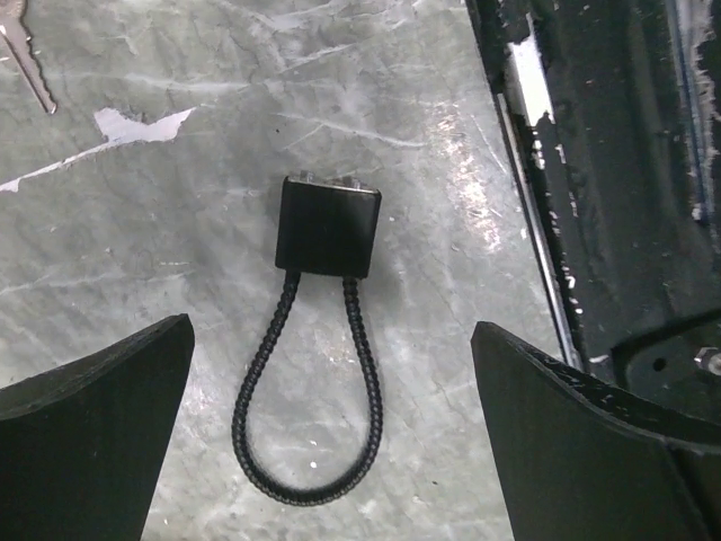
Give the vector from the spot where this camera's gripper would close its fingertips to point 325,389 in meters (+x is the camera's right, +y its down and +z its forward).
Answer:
(-0.006, 0.031, 0.051)

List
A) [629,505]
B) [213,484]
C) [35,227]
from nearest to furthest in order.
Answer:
[629,505]
[35,227]
[213,484]

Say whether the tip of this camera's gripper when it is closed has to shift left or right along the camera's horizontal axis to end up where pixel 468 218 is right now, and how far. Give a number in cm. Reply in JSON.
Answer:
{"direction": "right", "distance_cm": 5.0}

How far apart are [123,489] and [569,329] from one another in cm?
17.6

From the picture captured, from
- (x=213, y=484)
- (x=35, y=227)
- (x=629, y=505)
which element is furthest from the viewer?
(x=213, y=484)

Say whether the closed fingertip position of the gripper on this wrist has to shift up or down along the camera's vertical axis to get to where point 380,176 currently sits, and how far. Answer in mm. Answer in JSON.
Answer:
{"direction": "up", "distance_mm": 53}

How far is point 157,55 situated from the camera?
0.529ft

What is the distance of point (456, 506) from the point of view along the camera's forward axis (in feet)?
0.736

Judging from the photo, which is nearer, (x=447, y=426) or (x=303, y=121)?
(x=303, y=121)

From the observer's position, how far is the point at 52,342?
0.181m

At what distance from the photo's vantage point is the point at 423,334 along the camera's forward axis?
200 millimetres

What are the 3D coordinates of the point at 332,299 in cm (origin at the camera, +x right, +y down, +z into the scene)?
(-1.1, 1.1, 19.1)

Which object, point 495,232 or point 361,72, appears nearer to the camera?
point 361,72

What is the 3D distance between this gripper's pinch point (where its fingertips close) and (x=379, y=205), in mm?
46

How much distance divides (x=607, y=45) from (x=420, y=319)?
123 mm

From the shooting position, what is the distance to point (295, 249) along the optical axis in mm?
165

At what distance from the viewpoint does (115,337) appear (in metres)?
0.184

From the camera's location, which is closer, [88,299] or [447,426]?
[88,299]

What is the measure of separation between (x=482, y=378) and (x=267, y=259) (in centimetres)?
9.0

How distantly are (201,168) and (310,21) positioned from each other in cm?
6.3

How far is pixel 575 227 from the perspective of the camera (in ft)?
0.640

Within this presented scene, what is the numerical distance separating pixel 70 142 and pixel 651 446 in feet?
0.601

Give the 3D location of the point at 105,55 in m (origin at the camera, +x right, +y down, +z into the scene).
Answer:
(-0.085, -0.071, 0.159)

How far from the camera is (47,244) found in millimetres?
172

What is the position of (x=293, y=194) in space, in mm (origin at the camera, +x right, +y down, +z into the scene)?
(-22, -25, 161)

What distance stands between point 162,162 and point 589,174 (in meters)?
0.160

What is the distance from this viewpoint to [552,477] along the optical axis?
0.091 m
